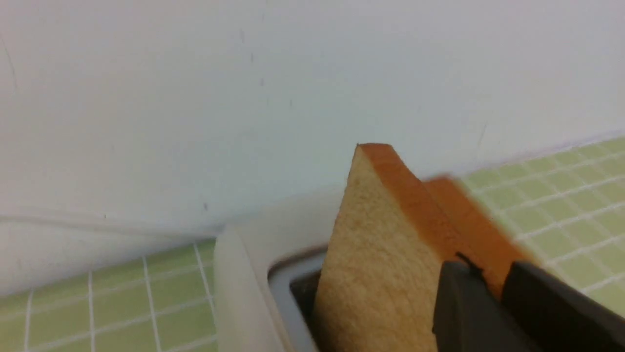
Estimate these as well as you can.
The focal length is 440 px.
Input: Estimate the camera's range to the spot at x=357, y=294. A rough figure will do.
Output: 0.17 metres
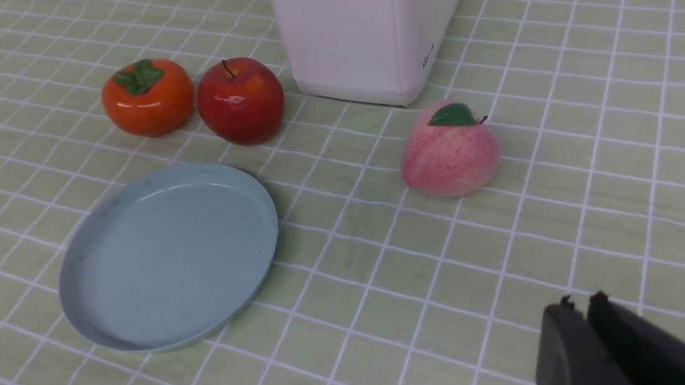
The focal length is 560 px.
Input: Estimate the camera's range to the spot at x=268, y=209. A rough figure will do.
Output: 0.49 metres
